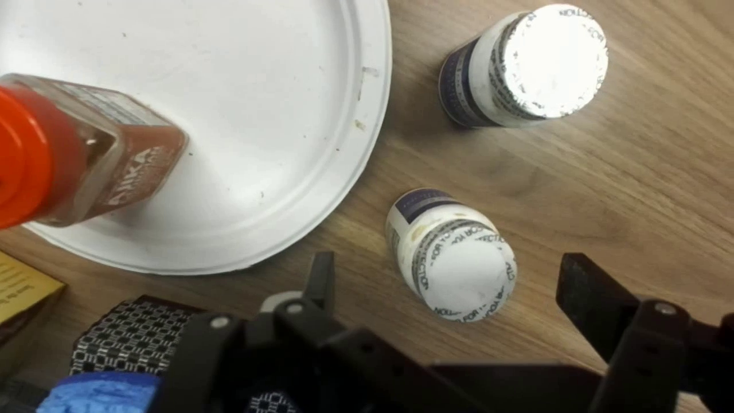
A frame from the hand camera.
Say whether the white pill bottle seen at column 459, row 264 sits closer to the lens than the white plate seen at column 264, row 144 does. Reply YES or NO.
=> YES
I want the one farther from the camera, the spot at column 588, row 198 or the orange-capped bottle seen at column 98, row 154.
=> the spot at column 588, row 198
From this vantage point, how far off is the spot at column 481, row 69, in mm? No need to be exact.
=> about 166 mm
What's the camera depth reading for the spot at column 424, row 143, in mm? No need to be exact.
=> about 237 mm
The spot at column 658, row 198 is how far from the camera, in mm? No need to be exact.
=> about 254 mm
